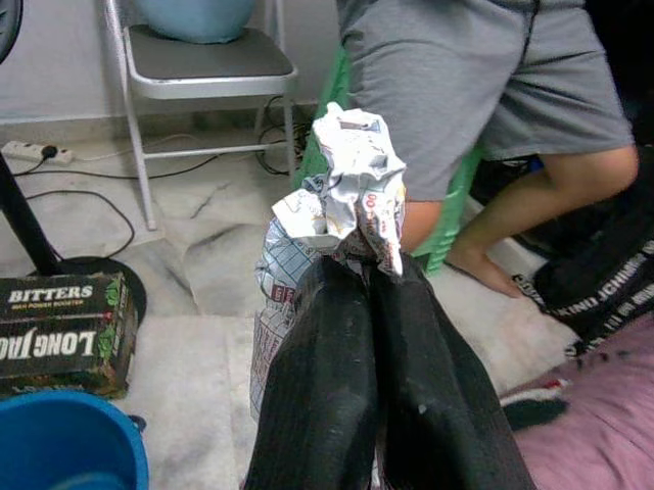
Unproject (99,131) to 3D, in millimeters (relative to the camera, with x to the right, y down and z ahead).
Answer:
(-669, -317, 1188)

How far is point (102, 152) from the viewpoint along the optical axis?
46.17 inches

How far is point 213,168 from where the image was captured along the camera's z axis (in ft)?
3.957

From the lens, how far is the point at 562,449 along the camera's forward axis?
46.1 centimetres

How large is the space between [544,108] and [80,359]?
86.7 cm

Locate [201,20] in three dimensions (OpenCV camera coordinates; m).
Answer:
(-0.286, -0.495, 0.920)

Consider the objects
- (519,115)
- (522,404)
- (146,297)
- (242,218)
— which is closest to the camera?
(522,404)

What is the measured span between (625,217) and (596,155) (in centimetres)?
30.0

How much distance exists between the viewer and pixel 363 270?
81mm

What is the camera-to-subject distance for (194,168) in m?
1.194

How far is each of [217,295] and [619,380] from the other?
0.746 meters

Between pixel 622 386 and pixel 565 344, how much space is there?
19.80 inches

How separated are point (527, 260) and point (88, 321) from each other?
105.5 centimetres

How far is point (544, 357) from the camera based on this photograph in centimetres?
94.5

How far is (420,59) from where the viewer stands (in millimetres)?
530

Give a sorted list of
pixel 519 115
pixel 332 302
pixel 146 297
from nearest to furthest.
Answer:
pixel 332 302, pixel 519 115, pixel 146 297

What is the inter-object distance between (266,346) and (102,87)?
49.69 inches

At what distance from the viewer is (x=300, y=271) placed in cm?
10.3

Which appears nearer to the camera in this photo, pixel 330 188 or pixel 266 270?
pixel 330 188

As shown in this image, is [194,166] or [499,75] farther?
[194,166]

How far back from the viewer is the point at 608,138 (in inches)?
26.81

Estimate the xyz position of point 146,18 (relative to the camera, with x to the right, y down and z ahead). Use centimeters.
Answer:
(-41.0, -49.8, 91.7)

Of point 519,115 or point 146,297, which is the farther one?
point 146,297
